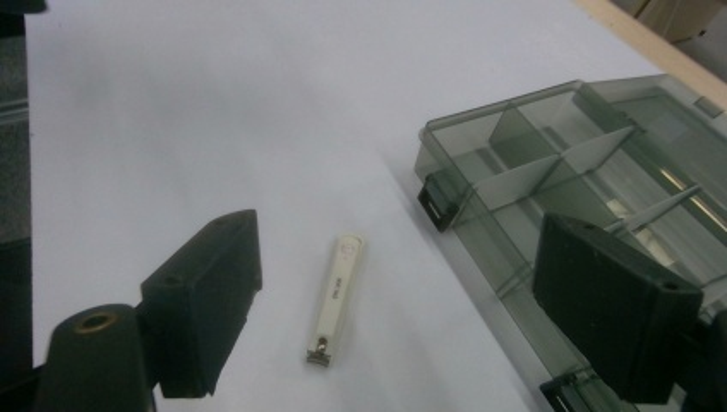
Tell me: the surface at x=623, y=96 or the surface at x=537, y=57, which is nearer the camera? The surface at x=623, y=96.
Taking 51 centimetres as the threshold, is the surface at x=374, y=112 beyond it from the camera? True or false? False.
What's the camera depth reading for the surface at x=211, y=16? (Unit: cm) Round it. 31 centimetres.
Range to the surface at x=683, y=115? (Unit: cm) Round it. 29 centimetres.
